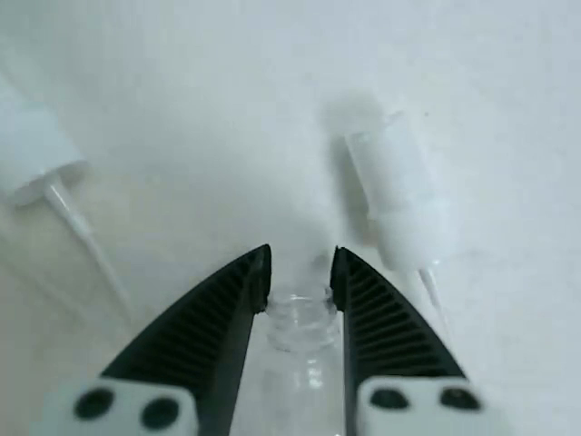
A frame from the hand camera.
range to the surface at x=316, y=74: 0.14 m.
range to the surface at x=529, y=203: 0.15 m.
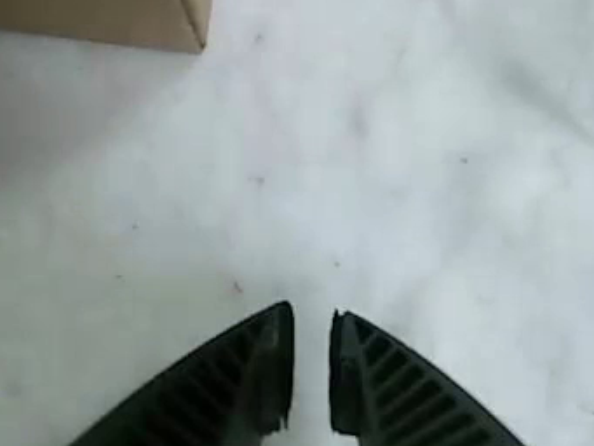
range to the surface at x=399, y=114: 0.15 m.
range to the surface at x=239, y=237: 0.15 m.
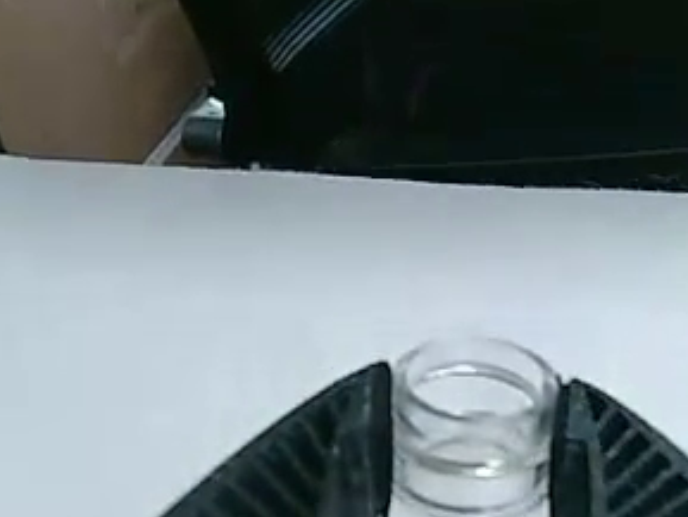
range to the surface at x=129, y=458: 0.32 m.
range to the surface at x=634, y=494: 0.11 m.
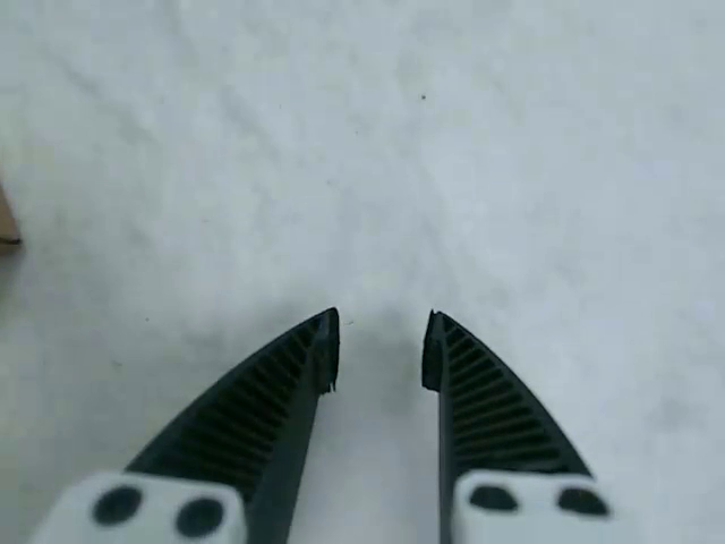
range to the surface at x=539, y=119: 0.15 m.
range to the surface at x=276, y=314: 0.15 m.
